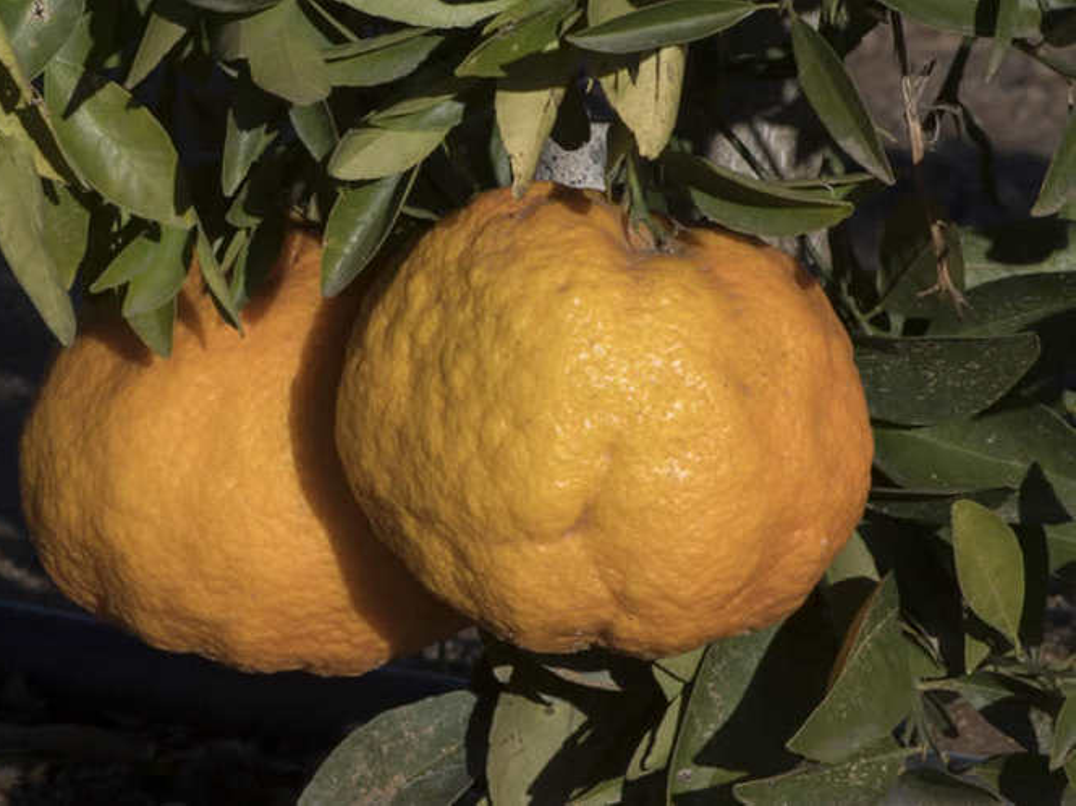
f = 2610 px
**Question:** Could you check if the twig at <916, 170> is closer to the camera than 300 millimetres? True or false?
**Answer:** False

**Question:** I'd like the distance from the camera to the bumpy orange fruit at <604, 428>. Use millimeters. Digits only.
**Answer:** 643

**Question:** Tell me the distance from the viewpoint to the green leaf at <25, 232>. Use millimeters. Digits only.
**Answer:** 667

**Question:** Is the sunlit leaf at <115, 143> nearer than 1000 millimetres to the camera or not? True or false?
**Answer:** True

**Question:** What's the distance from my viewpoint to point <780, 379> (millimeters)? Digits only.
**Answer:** 655

